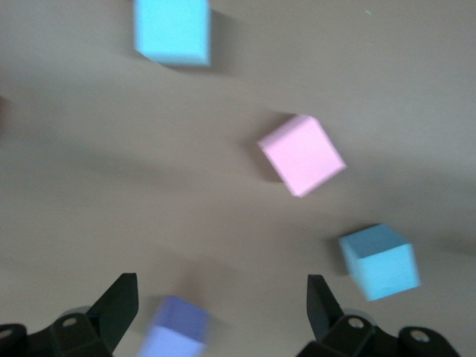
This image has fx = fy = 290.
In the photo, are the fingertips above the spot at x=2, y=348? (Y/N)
Y.
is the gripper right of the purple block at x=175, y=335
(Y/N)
Y.
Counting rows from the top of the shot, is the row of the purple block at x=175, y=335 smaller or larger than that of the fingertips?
Larger.
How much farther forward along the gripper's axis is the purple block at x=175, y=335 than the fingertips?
0.172 m.
